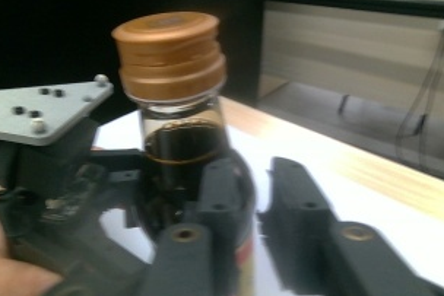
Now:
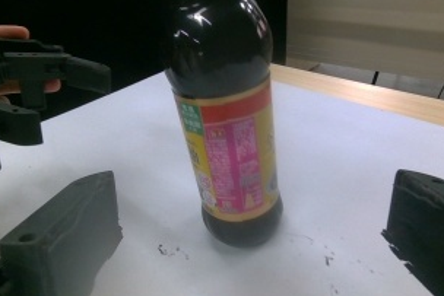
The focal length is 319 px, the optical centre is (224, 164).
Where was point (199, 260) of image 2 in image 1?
out of view
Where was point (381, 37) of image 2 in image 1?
[353, 63]
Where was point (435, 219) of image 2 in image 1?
on the gripper
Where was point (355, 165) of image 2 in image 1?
hidden
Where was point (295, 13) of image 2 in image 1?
[271, 32]
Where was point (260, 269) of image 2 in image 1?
out of view
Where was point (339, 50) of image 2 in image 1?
[312, 71]
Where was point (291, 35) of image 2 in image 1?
[266, 53]
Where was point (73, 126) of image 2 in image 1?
hidden
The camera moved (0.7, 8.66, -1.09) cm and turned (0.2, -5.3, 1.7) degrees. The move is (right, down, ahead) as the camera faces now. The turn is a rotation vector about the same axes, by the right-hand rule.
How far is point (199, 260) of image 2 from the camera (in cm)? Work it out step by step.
Same point in image 1: out of view, so can't triangulate
Depth by eye ≈ 24.7 cm
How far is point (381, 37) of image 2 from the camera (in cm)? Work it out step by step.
Same point in image 1: (353, 63)
Lens distortion: small
With the camera's turn undone = (353, 63) rotated by (-0.2, 5.3, -1.7) degrees = (385, 56)
Parallax in y = 56 - 37 = 19 px
Pixels from centre = 56 - 164 = -108 px
Depth = (focal length × move down - pixels from centre × move ahead) / parallax = (319 × 8.66 - (-108) × (-1.09)) / 19 = (2762.54 - 117.72) / 19 = 2644.82 / 19 = 139.2 cm
